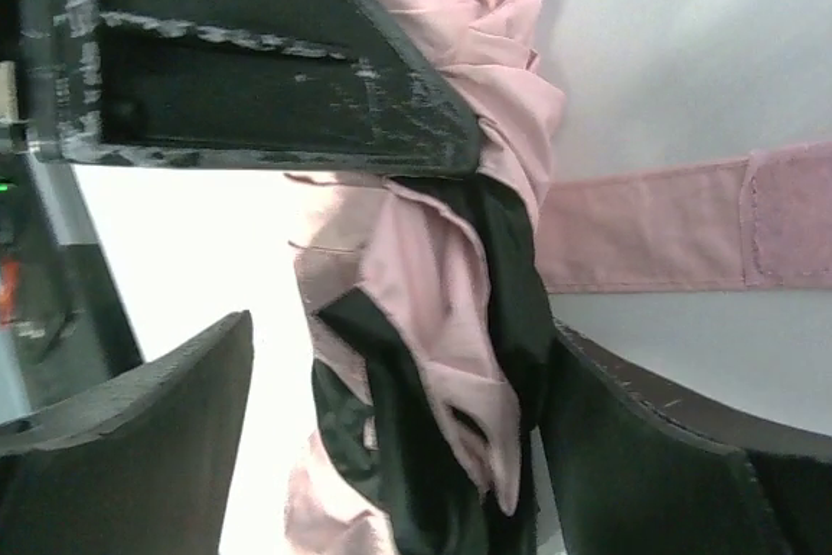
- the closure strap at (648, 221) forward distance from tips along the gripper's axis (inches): 0.6
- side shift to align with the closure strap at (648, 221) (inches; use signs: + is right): 2.5
